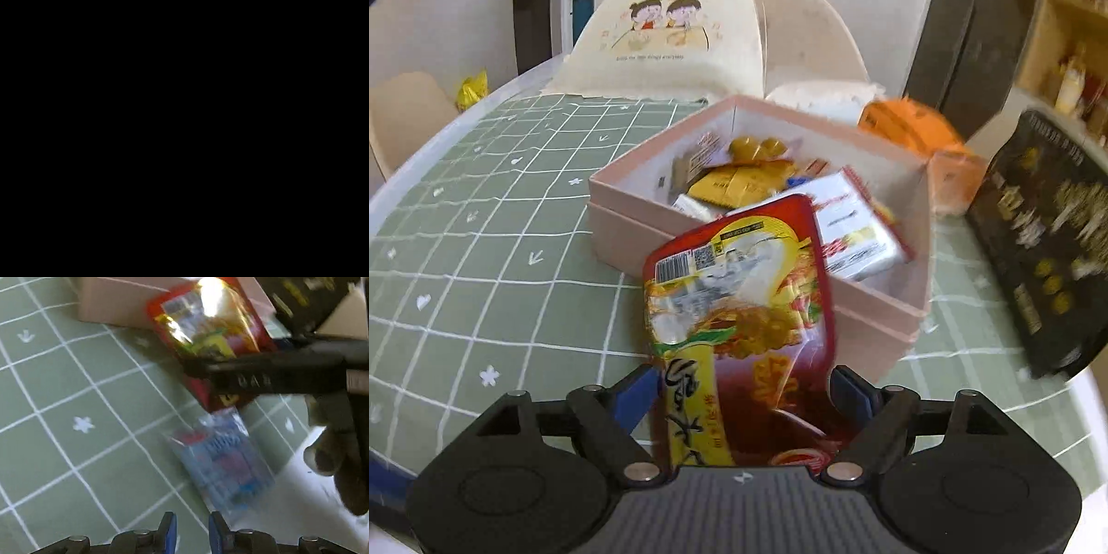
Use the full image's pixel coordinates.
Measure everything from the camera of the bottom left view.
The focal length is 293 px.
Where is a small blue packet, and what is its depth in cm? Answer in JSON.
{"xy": [222, 459], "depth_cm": 22.3}
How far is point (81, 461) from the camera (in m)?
0.178
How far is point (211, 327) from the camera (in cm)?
23.6
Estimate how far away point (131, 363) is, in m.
0.237
